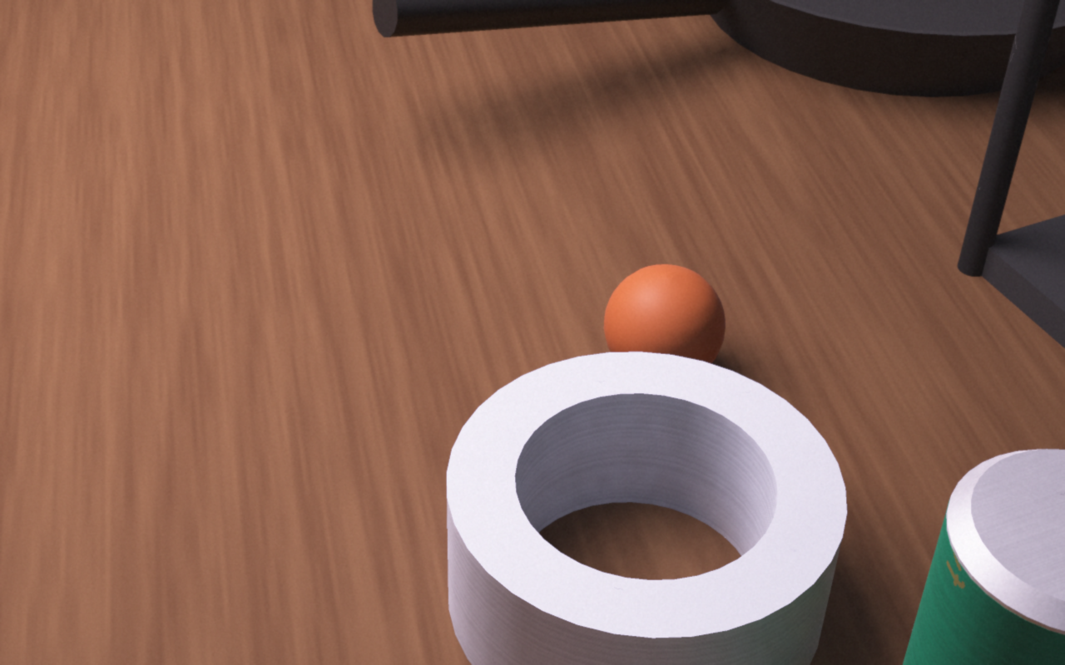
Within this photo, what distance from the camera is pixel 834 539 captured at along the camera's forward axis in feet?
1.405

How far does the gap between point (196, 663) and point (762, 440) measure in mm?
179

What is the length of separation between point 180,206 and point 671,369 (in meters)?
0.245

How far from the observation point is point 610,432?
1.584 feet

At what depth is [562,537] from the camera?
1.611ft

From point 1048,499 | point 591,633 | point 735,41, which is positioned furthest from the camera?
point 735,41

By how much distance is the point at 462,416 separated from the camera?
534 mm

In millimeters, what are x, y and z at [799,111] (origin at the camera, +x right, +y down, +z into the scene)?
(121, -100, 697)

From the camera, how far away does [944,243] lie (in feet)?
2.037

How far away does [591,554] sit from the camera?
0.486 metres

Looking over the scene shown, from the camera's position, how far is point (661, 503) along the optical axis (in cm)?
50.2

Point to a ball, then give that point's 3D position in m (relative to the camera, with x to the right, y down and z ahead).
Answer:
[666,314], at (0.045, -0.006, 0.521)

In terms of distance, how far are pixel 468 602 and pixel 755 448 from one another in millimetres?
97

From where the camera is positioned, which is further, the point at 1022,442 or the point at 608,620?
the point at 1022,442

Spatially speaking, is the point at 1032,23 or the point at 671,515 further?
the point at 1032,23

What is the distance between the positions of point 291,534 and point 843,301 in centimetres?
23.3

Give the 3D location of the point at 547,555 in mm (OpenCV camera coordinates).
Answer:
(4, 61, 421)

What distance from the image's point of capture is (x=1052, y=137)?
68.5 cm
